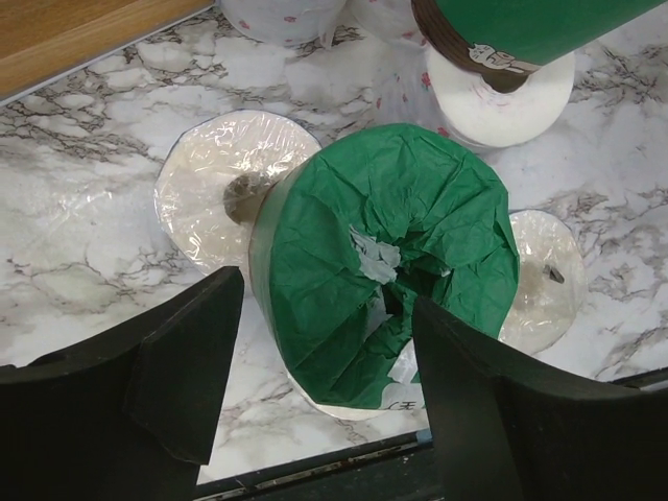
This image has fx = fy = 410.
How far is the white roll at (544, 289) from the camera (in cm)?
30.9
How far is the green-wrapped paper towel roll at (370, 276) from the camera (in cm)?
16.2
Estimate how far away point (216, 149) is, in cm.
24.1
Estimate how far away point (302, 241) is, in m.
0.143
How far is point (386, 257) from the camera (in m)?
0.152
